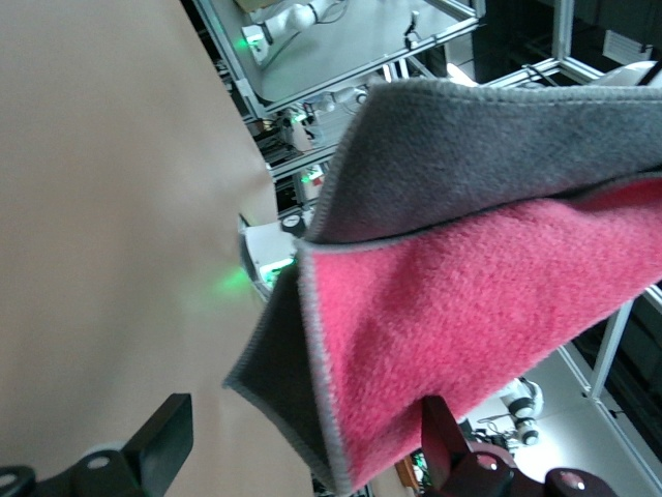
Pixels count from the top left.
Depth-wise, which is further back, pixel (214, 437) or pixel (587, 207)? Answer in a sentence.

It would be pixel (214, 437).

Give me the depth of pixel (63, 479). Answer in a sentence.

That's 0.104 m.

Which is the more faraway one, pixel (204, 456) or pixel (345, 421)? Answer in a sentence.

Pixel (204, 456) is farther.

